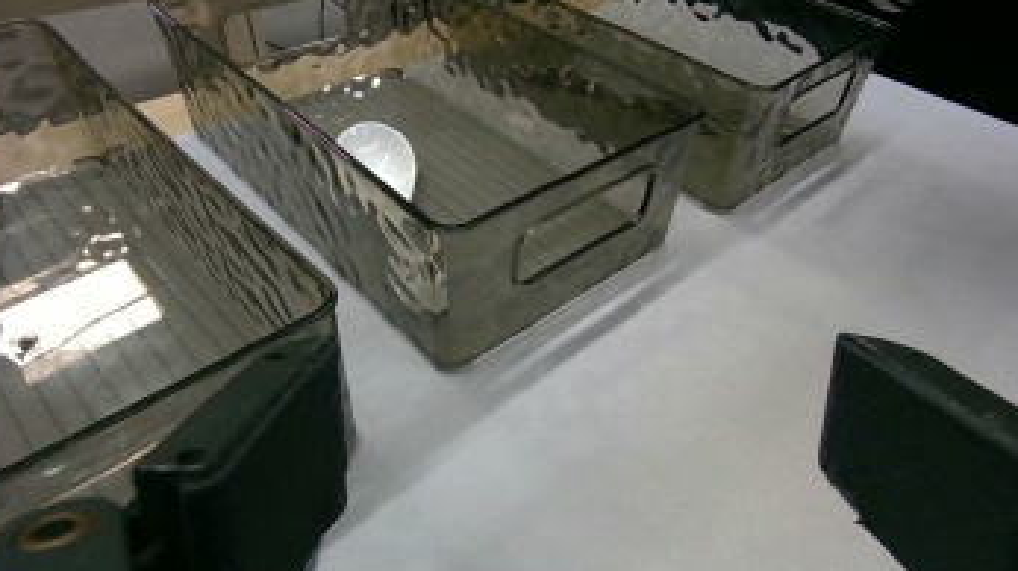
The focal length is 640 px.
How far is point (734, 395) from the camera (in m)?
0.273
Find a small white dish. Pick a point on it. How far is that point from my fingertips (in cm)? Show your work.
Where the fingertips would meet: pixel (589, 366), depth ≈ 11.4 cm
Small white dish: pixel (372, 139), depth ≈ 34.7 cm
Forward = object depth − fingertip depth = 34.7 − 11.4 = 23.3 cm
Right of the fingertips ≈ -9.8 cm
Down from the fingertips ≈ -10.8 cm
Distance = √(forward² + right² + down²) = √(23.3² + (-9.8)² + (-10.8)²) = 27.5 cm
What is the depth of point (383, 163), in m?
0.341
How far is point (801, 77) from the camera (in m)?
0.331
